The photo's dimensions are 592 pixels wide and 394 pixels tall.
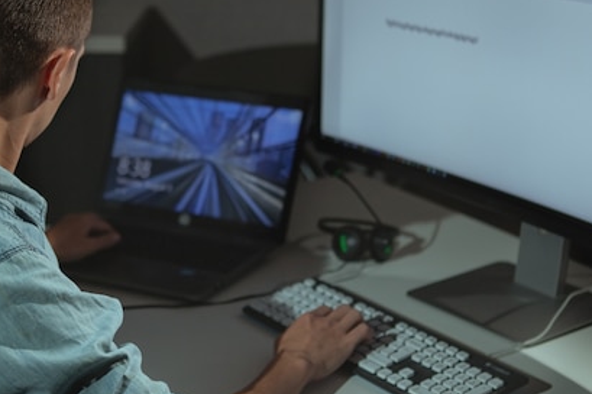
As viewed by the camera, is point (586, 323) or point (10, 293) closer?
point (10, 293)

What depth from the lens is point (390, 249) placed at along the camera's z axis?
1.81m

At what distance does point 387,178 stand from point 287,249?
0.42 m

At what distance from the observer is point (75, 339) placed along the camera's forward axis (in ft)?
3.53

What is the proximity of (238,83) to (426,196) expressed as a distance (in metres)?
0.42

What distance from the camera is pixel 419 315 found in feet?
5.40

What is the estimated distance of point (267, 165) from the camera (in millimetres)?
1821

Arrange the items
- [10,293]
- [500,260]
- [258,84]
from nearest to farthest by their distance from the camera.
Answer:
[10,293], [500,260], [258,84]

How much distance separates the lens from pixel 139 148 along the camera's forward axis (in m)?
1.85

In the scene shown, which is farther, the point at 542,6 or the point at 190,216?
the point at 190,216

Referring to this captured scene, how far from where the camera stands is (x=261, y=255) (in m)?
1.78

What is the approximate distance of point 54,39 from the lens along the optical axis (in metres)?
1.24

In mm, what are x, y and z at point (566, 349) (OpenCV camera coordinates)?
(365, 206, 1542)

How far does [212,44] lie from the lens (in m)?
2.13

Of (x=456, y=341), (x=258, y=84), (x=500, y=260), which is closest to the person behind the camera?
(x=456, y=341)

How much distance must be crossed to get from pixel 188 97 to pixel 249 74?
38cm

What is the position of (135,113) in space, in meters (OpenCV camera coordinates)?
(-0.26, -0.14, 1.86)

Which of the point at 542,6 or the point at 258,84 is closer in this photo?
the point at 542,6

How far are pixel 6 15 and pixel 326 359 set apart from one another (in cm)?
57

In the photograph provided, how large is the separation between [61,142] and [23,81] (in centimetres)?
76

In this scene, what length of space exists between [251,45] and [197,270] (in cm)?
59

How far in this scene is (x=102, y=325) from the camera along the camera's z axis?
111 cm

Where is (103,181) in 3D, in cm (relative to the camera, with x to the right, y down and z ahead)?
(-32, -3, 188)
